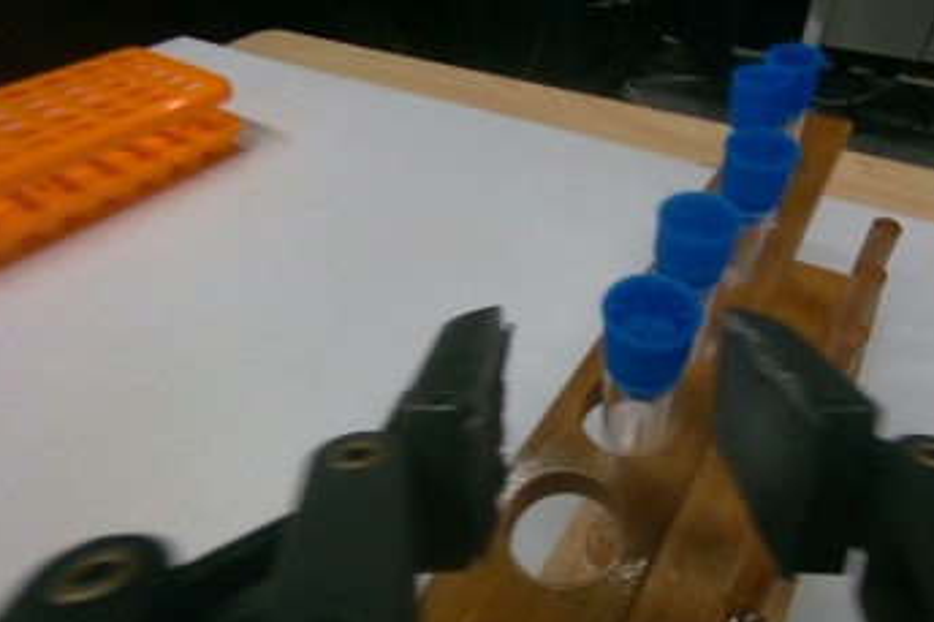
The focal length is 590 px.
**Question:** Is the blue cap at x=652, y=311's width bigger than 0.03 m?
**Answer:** no

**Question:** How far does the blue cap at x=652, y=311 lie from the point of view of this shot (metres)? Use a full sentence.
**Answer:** Relative to the camera, the blue cap at x=652, y=311 sits at a depth of 0.086 m.

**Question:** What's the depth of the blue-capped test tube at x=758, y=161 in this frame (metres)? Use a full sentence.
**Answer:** The depth at the blue-capped test tube at x=758, y=161 is 0.140 m.

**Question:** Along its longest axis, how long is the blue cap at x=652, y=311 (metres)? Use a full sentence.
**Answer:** At its longest, the blue cap at x=652, y=311 measures roughly 0.018 m.

